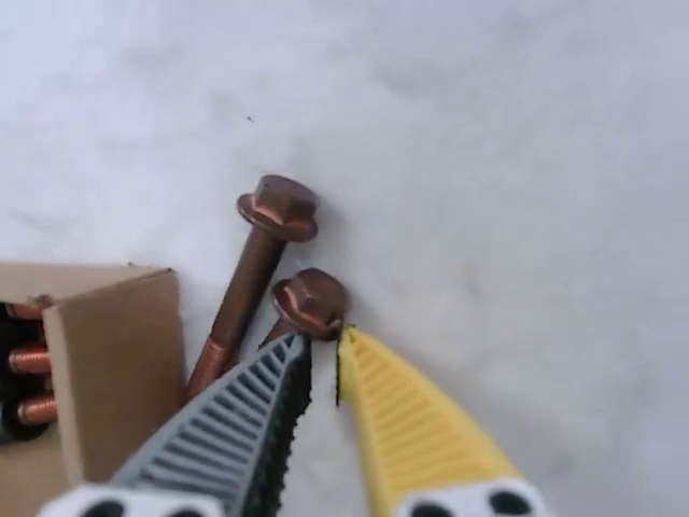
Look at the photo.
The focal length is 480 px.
**Question:** Are the camera and the spot at (x=404, y=193) separated by more than 9 centimeters? Answer yes or no.
**Answer:** yes

**Question:** I want to know how far the spot at (x=395, y=71) is from the spot at (x=536, y=374). (in cm)
**Answer:** 8.7 centimeters

**Question:** Estimate the camera's range to the spot at (x=537, y=161). (in cm)
**Answer:** 11.8 centimeters

**Question:** How do the spot at (x=12, y=319) and the spot at (x=115, y=352) compare, which is closer to the camera?
**Answer:** the spot at (x=115, y=352)

**Question:** Could you work out the distance between the spot at (x=537, y=161) and the spot at (x=336, y=243)? (in cm)
**Answer:** 5.7 centimeters

**Question:** Not the pixel distance, the real one: how far is the spot at (x=12, y=319) from the spot at (x=404, y=193)? (in cm)
**Answer:** 12.8 centimeters

**Question:** From this vantage point, how far off is the spot at (x=336, y=243)? (in cm)
**Answer:** 13.8 centimeters

**Question:** what depth is the spot at (x=536, y=374) at
(in cm)
**Answer:** 12.9 centimeters

